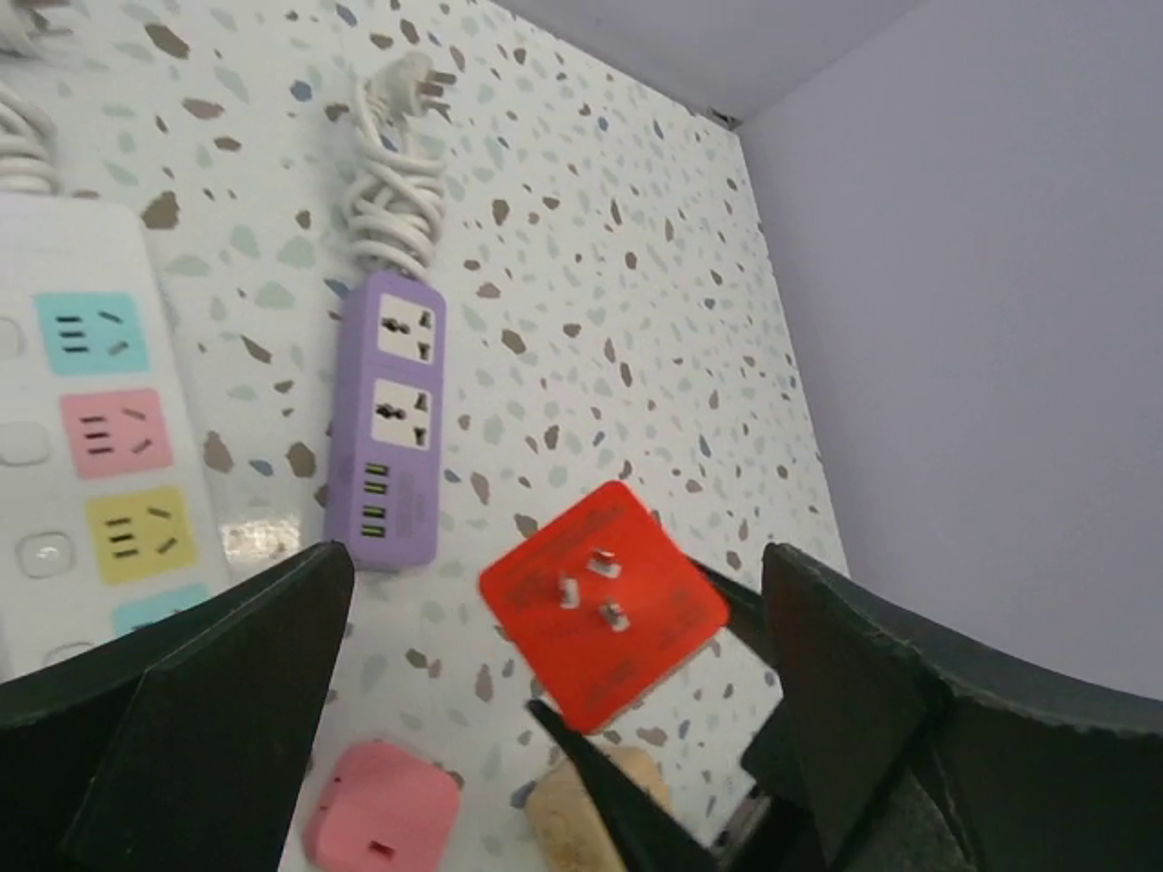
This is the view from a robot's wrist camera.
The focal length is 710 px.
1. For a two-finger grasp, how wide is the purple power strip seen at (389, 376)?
0.055 metres
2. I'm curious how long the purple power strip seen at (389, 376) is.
0.160 metres
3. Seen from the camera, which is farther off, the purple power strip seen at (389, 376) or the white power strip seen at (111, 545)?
the purple power strip
